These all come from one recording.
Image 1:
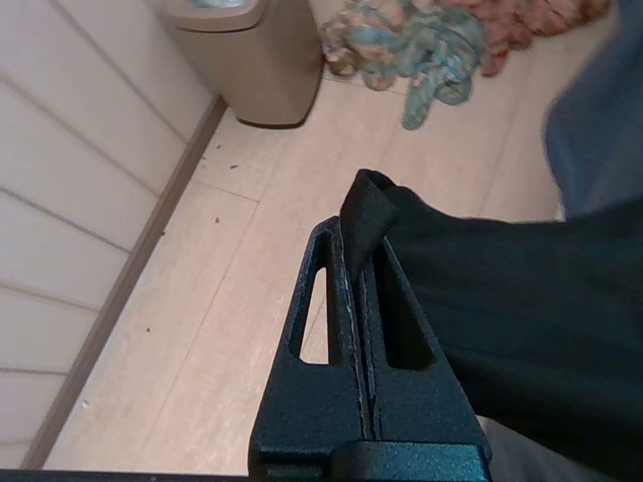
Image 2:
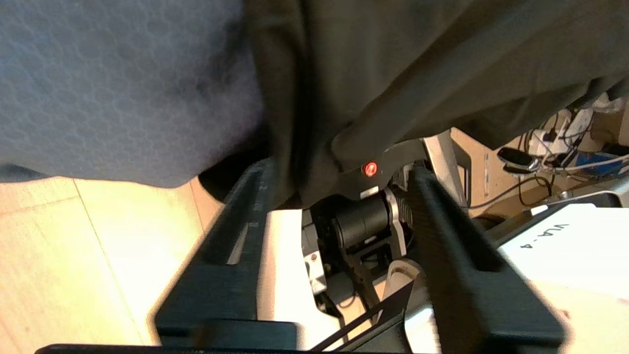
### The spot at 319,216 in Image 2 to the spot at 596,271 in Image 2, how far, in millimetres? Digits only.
357

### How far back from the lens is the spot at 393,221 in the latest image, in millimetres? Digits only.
549

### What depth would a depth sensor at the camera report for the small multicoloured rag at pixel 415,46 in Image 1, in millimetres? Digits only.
917

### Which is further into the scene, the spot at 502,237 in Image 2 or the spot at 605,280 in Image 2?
spot at 502,237 in Image 2

